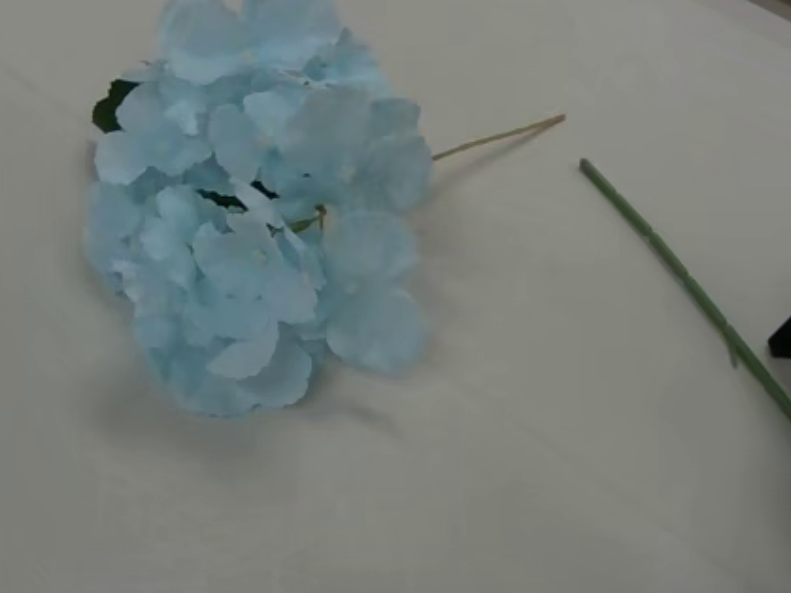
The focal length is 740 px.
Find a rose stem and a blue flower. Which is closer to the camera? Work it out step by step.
Rose stem: pixel (690, 288), depth ≈ 39.6 cm
Blue flower: pixel (255, 195), depth ≈ 26.0 cm
Compare the depths: 26.0 < 39.6
Answer: blue flower
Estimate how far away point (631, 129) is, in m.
0.471
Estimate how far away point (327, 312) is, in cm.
28.8
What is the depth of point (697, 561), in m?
0.304
